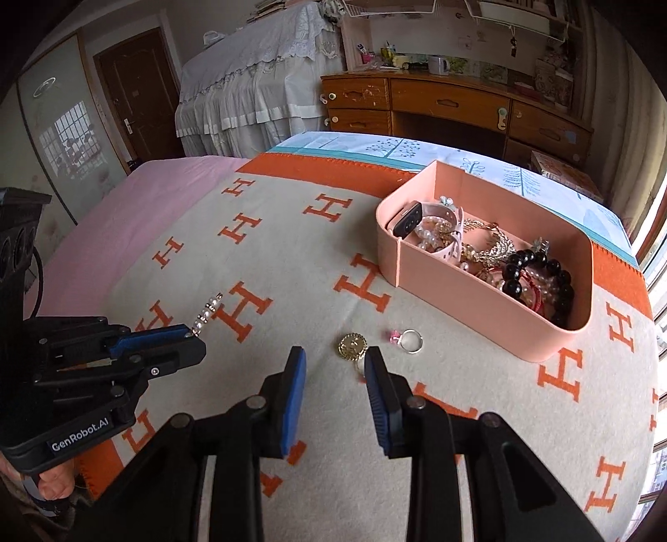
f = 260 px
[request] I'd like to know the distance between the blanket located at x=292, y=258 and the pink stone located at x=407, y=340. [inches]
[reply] approximately 5.0 in
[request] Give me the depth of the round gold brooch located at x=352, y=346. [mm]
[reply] approximately 167 mm
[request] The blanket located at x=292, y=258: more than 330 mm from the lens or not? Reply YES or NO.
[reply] NO
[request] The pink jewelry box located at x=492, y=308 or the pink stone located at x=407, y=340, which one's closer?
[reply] the pink jewelry box
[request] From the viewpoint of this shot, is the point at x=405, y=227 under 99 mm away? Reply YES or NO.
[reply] NO
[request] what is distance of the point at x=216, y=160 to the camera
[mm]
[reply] approximately 824 mm
